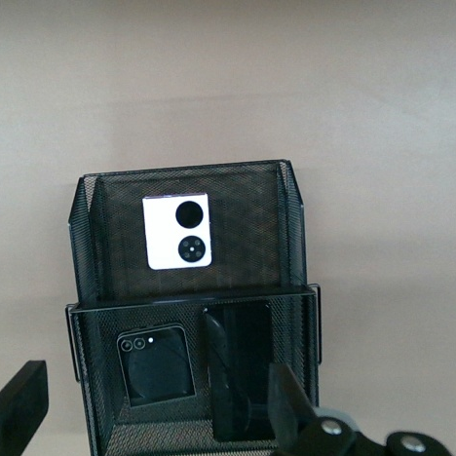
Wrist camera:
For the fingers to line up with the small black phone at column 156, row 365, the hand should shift 1.9 cm to the left.
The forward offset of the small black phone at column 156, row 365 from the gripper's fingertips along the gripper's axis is 22.5 cm.
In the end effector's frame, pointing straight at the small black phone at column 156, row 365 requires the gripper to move down.
